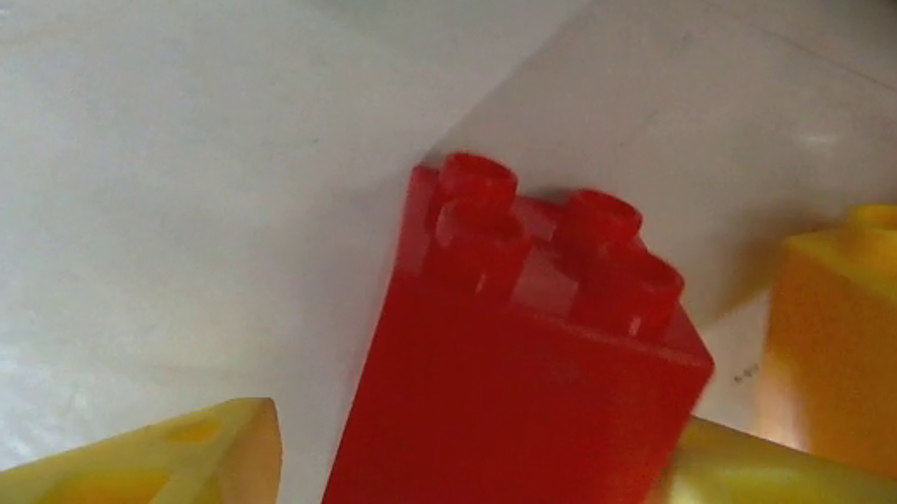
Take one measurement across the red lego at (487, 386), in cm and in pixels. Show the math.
True size ≈ 3.3 cm
Edges: (369, 354), (676, 439)
Size in the image = √((676 - 369)² + (439 - 354)²) = 319 px
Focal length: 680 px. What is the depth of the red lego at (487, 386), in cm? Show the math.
Depth = focal length × true size / size in the image = 680 × 3.3 / 319 = 7.0 cm
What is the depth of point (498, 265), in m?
0.065
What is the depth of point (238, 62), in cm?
8.5
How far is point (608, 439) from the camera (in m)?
0.070
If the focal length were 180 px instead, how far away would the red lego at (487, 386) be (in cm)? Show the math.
Depth = focal length × true size / size in the image = 180 × 3.3 / 319 = 1.9 cm
